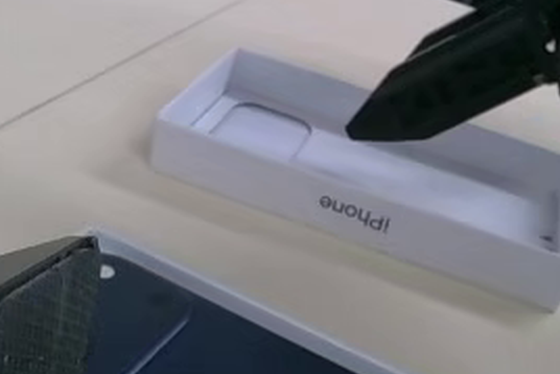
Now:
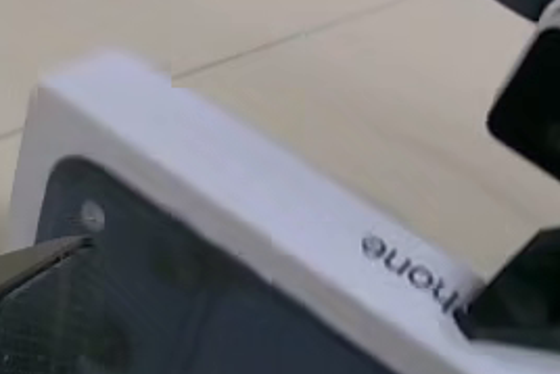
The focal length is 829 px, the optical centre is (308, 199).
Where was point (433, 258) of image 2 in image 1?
moved
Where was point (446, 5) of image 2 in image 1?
out of view
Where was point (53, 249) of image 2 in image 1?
on the gripper
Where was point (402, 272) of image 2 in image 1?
moved
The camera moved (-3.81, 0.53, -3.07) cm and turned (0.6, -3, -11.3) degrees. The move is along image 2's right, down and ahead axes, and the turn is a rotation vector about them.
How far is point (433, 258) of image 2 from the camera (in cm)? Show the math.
Same point in image 1: it moved, so can't triangulate
Estimated depth ≈ 16.2 cm
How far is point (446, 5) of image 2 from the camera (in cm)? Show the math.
Same point in image 1: out of view, so can't triangulate
Estimated depth ≈ 63.3 cm
